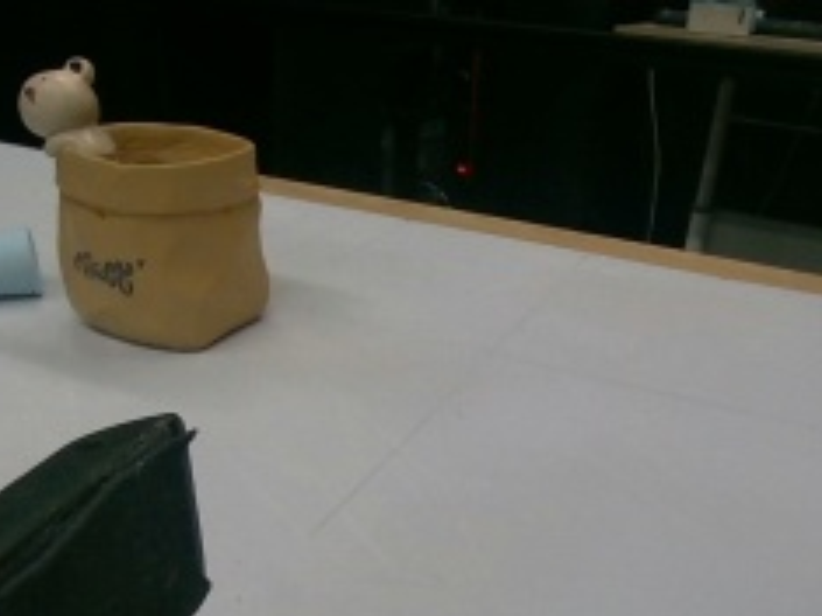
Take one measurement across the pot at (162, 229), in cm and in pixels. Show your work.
Actual span ~ 8.3 cm
Edge pixels: (56, 224), (256, 172)
Span in pixels = sqrt((256 - 56)**2 + (224 - 172)**2) = 207 px
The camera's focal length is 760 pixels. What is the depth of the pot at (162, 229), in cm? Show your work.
Distance = focal length * actual span / span in pixels = 760 * 8.3 / 207 = 30.5 cm
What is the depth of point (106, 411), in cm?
27.6
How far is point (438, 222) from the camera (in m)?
0.537
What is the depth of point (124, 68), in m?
1.382
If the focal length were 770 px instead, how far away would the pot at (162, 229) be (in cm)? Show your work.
Distance = focal length * actual span / span in pixels = 770 * 8.3 / 207 = 30.9 cm
